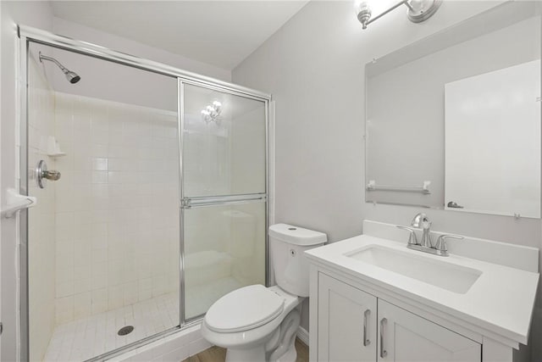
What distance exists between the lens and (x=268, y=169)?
2.05 meters

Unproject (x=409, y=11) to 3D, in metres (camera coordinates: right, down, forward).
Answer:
(0.67, -0.81, 1.12)

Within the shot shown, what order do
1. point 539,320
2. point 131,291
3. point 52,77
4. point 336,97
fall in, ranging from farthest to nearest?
point 131,291, point 52,77, point 336,97, point 539,320

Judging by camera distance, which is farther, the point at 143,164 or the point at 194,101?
the point at 143,164

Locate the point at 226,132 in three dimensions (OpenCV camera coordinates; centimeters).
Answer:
(-36, -39, 186)

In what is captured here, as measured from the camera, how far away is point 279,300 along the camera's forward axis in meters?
1.44

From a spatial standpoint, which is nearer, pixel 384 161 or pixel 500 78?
pixel 500 78

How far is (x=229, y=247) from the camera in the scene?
1939 millimetres

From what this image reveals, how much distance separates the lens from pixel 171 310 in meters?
2.04

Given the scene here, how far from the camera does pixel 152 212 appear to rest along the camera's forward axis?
88.7 inches

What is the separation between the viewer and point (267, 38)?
206 cm

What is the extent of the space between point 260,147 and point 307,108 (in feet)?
1.81

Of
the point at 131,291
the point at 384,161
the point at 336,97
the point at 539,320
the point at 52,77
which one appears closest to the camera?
the point at 539,320

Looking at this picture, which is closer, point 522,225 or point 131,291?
point 522,225

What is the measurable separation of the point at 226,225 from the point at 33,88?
142 cm

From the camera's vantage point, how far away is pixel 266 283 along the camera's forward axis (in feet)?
6.92

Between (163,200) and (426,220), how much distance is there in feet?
7.14

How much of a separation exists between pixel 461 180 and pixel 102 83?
263 cm

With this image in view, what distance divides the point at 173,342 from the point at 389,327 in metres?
1.42

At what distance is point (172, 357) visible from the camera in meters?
1.54

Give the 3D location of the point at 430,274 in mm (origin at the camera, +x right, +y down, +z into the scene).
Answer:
(677, 395, 986)

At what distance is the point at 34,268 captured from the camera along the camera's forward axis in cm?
129

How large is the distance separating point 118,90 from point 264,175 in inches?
59.7
